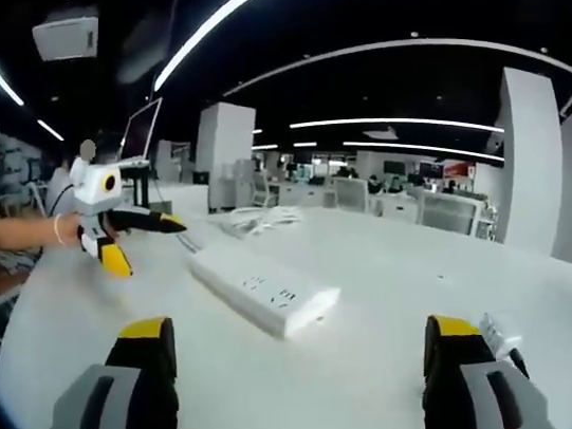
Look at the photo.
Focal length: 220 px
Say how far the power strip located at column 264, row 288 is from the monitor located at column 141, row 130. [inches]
Just about 33.1 inches.
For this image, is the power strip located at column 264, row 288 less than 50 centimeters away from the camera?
yes
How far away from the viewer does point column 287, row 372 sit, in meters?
0.145 meters from the camera.
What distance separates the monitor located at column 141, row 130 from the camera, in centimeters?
Close to 70.3 centimeters.
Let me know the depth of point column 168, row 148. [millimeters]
That's 4934 millimeters.
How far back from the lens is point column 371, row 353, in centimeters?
It's 16.3 centimeters away.
